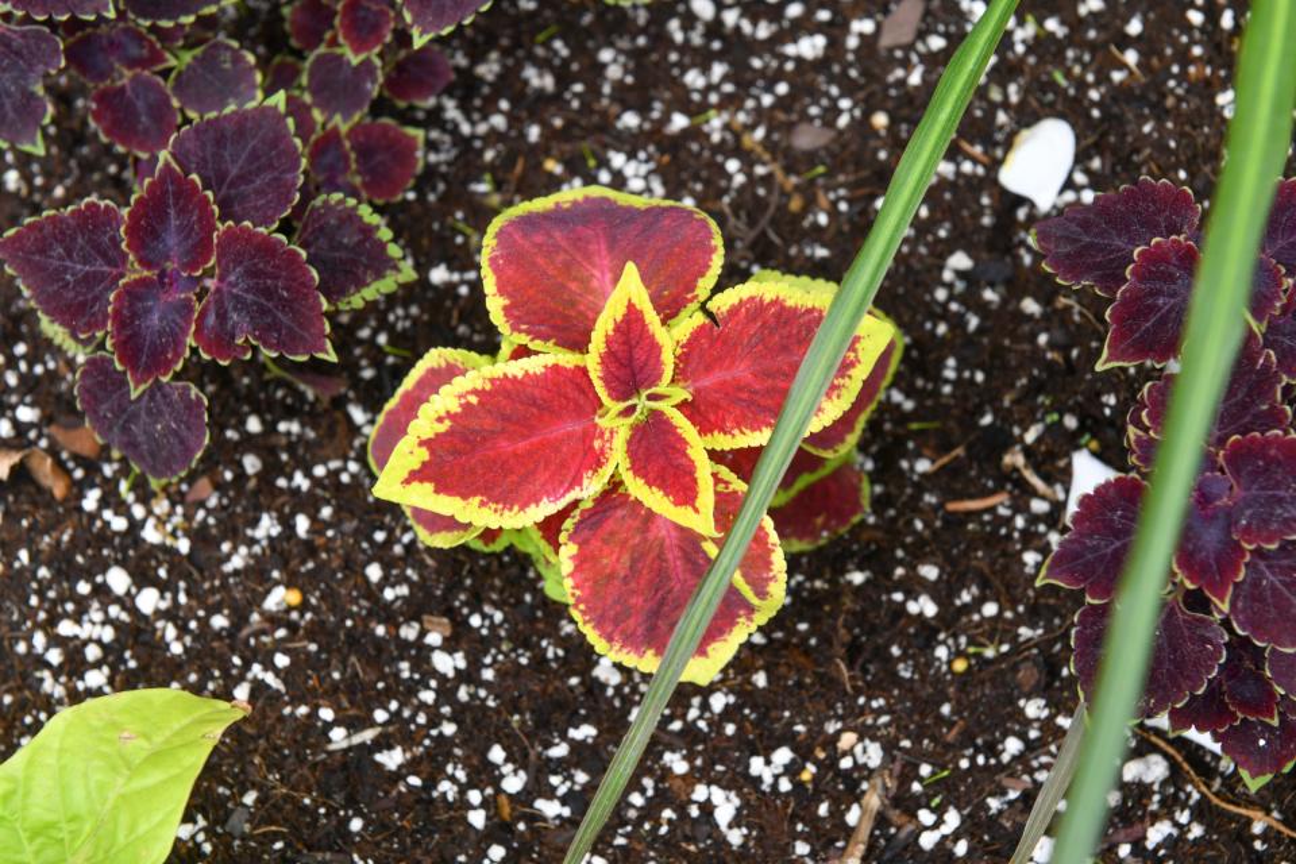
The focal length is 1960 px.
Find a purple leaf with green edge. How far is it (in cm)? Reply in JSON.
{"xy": [1168, 303], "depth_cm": 56.2}
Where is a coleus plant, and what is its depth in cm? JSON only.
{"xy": [628, 419], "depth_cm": 54.9}
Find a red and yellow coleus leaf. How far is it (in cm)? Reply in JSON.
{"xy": [504, 446], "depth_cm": 54.0}
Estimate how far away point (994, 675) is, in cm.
66.6
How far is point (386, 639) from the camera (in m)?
0.681
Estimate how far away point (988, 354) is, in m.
0.683
